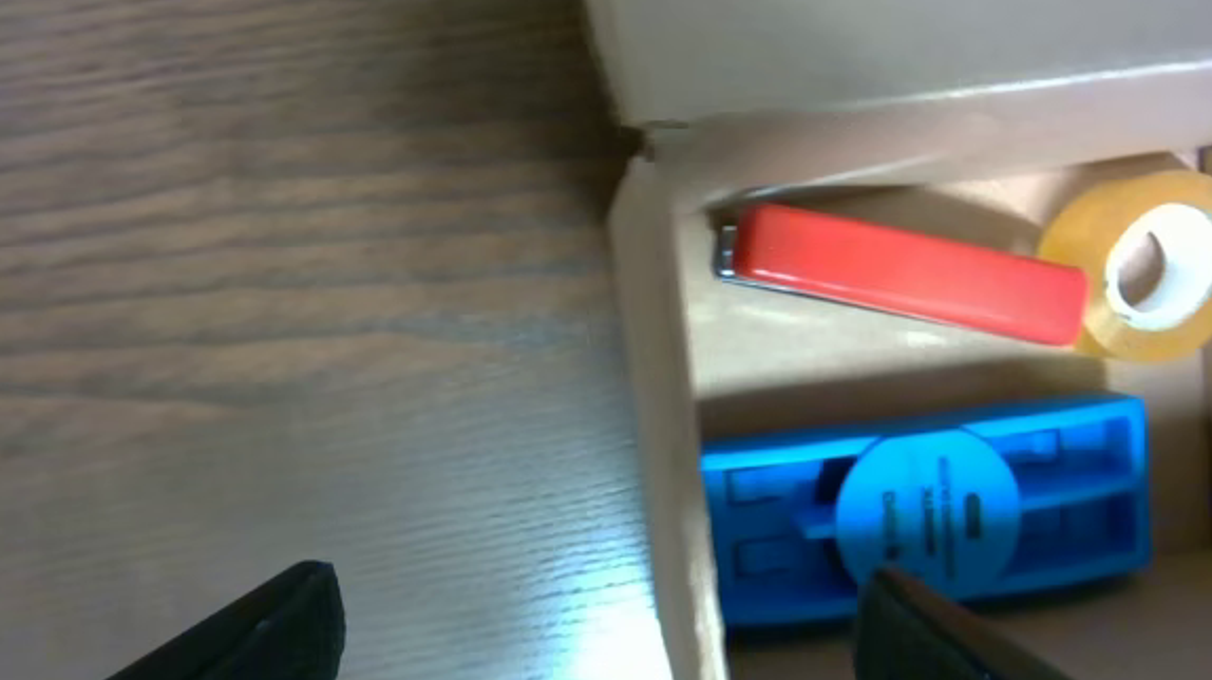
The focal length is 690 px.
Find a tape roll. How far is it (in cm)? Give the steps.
Location: (1175, 208)
Endpoints: (1122, 181), (1190, 352)
Span in the image = sqrt((1190 - 1122)^2 + (352 - 181)^2) = 184 px
Physical span ≈ 5.4 cm
Distance = focal length * physical span / span in the image = 690 * 5.4 / 184 = 20.3 cm
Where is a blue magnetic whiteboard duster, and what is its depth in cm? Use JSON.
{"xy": [993, 497], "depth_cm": 19.3}
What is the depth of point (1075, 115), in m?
0.14
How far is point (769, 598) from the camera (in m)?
0.20
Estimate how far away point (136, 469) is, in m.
0.21
